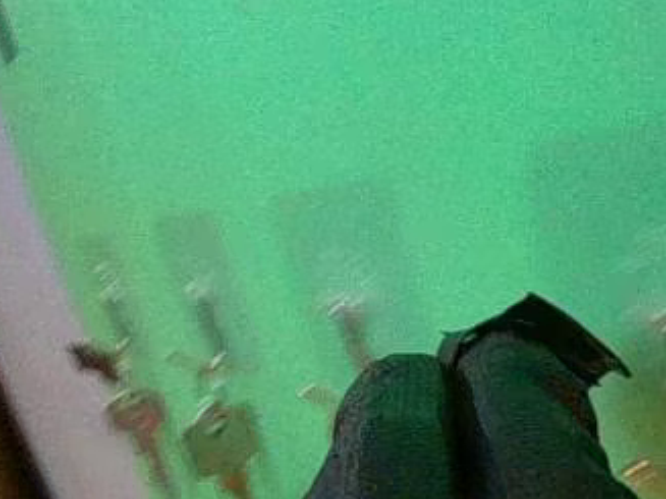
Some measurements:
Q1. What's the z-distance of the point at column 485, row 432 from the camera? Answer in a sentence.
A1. The estimated depth of the point at column 485, row 432 from the camera is 74 mm.

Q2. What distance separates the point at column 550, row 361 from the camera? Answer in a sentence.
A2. The point at column 550, row 361 sits 96 mm from the camera.

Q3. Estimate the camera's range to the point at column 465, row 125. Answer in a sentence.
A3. The depth of the point at column 465, row 125 is 129 mm.

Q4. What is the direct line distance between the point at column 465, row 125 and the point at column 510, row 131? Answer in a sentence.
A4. The straight-line distance between the point at column 465, row 125 and the point at column 510, row 131 is 10 mm.

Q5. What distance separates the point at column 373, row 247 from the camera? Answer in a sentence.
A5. The point at column 373, row 247 has a depth from the camera of 163 mm.

